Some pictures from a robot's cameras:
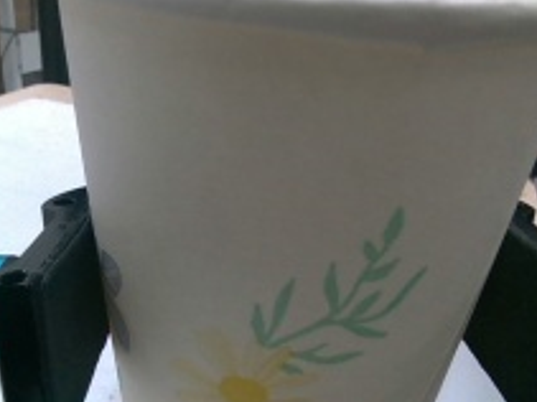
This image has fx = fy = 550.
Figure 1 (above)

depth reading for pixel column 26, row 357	0.073 metres
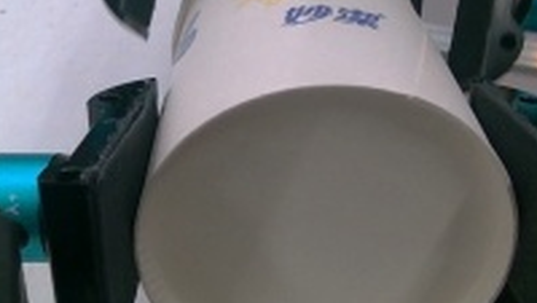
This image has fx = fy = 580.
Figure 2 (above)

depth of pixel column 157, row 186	0.078 metres
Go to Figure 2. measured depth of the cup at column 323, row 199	0.079 metres
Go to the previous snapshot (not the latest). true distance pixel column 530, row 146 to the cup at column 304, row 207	0.029 metres
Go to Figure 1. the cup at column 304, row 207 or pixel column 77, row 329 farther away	pixel column 77, row 329
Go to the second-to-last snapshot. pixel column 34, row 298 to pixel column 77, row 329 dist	0.013 metres
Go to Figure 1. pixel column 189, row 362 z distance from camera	0.075 metres
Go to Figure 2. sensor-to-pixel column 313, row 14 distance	0.084 metres
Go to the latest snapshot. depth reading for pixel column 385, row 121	0.074 metres
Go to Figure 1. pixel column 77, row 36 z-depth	0.064 metres
